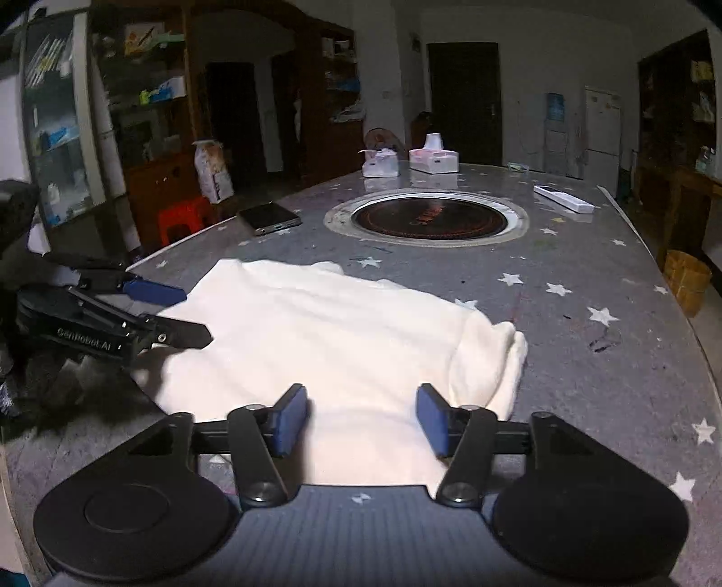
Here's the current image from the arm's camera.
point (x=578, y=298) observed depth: 10.1 in
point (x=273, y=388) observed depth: 6.4 in
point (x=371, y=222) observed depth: 18.8 in
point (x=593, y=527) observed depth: 1.5 in
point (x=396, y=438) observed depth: 5.5 in
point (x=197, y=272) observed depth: 14.5 in
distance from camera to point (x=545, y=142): 142.9 in
